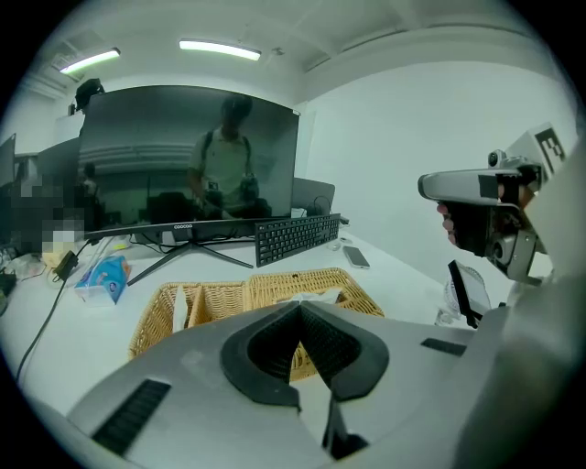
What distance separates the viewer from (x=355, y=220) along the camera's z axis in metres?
1.457

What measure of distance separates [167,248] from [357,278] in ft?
1.987

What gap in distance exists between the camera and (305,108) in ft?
6.426

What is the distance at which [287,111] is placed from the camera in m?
0.338

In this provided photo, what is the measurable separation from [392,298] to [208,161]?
59.0 centimetres

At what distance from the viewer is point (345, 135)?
4.808ft

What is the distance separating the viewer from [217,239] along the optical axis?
459 mm

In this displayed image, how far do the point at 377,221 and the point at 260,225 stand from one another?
126.5 cm

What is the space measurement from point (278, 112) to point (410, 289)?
2.230 feet

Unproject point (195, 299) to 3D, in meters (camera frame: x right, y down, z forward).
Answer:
(-0.131, 0.089, 0.149)

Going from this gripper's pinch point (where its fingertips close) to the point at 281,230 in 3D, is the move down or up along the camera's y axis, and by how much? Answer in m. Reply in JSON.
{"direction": "up", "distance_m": 0.061}

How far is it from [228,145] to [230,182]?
95 millimetres

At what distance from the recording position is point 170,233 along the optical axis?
0.359m

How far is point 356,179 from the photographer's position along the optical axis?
55.51 inches

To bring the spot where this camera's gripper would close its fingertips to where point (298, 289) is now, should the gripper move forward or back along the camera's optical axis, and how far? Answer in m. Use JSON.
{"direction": "forward", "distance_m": 0.083}

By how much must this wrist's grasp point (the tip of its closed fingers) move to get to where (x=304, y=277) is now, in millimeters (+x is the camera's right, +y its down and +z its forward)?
(8, 19, 108)

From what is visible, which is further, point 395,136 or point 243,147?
point 395,136

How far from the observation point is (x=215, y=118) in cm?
25.0

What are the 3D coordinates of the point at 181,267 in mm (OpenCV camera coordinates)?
(-304, 92, 306)

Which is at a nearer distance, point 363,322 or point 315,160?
point 363,322

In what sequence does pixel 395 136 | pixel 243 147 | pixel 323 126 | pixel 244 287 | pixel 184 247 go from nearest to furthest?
pixel 244 287
pixel 243 147
pixel 184 247
pixel 395 136
pixel 323 126

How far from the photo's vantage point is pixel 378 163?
1167 mm

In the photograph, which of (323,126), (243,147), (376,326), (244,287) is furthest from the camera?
(323,126)

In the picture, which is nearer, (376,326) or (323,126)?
(376,326)

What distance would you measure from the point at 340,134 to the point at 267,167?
174.9 centimetres

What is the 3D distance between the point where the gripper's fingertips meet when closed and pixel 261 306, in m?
0.079

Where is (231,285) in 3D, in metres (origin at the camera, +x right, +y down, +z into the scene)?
(-0.096, 0.079, 0.190)
